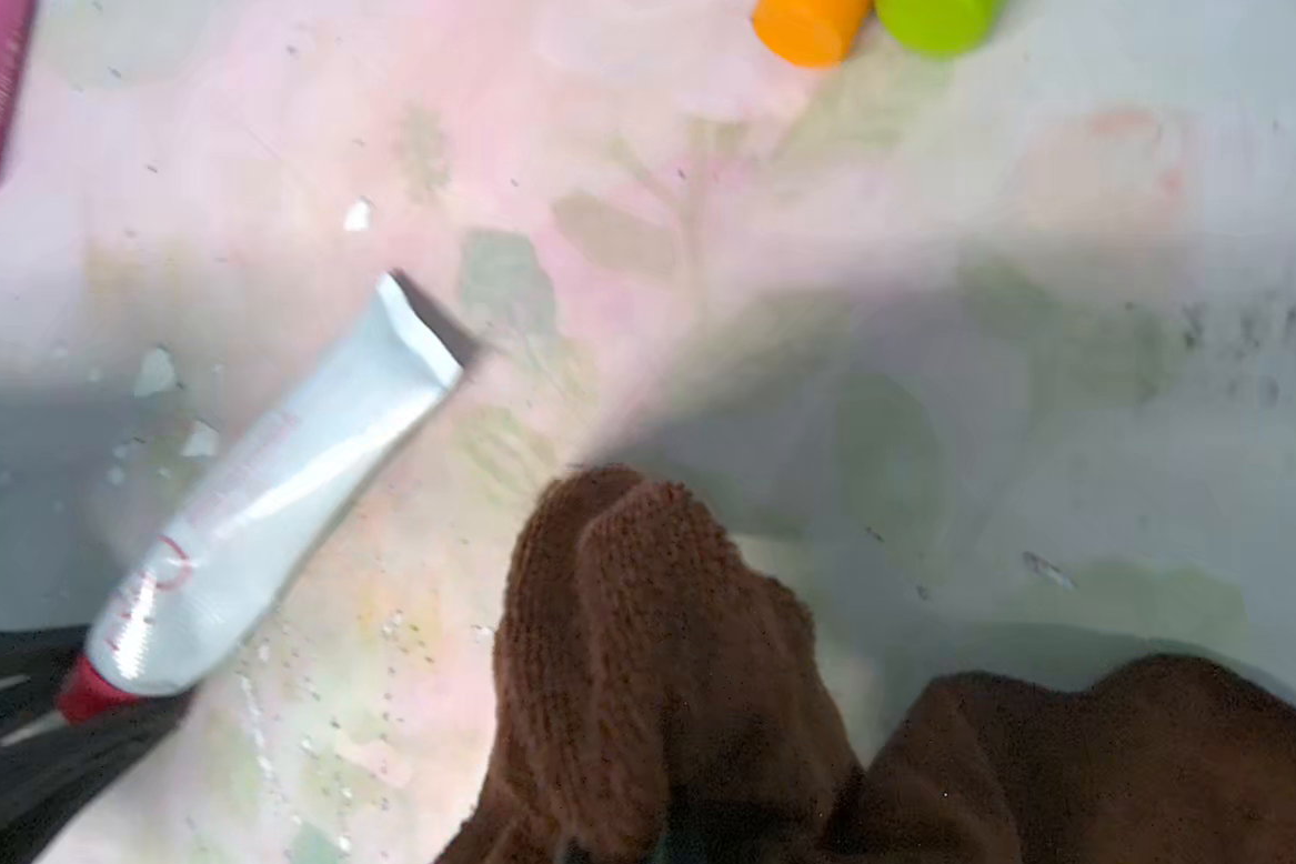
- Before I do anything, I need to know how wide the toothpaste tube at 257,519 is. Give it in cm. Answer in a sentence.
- For the toothpaste tube at 257,519, the width is 3.9 centimeters.
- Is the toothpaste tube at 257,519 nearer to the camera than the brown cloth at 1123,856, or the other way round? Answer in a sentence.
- Measured from the camera, the closer of the brown cloth at 1123,856 and the toothpaste tube at 257,519 is the brown cloth.
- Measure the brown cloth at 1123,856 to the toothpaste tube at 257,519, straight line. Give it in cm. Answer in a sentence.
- From the brown cloth at 1123,856 to the toothpaste tube at 257,519 it is 23.0 centimeters.
